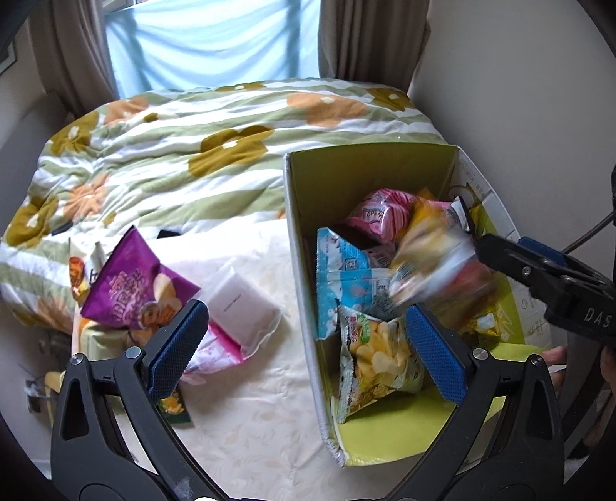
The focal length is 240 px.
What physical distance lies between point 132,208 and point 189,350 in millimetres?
709

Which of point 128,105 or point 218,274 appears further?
point 128,105

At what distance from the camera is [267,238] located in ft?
1.13

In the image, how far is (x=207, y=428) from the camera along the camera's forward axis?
20.0 centimetres

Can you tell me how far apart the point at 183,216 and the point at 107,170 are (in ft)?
1.70

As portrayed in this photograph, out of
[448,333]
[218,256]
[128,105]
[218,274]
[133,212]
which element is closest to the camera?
[448,333]

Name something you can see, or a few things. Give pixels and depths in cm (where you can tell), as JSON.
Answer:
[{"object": "yellow-green cardboard box", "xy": [369, 173], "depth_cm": 29.2}, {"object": "flowered duvet", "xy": [192, 146], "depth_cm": 70.2}, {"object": "wall", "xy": [519, 96]}, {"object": "purple chip bag", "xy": [134, 285], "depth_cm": 22.0}]

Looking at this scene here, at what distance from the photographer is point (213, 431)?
0.20 meters

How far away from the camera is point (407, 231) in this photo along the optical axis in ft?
0.82

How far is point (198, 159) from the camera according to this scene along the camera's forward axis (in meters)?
0.67

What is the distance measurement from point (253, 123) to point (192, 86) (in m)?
0.79

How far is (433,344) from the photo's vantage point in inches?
3.16

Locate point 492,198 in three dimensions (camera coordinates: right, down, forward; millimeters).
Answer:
(231, -49, 229)

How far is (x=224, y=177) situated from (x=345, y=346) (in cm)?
57.1

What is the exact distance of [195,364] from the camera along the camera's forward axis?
207 mm

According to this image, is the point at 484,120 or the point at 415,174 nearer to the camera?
the point at 415,174

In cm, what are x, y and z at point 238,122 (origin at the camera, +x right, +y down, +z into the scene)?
(-24.2, -40.4, 74.5)

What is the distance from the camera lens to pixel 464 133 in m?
0.80
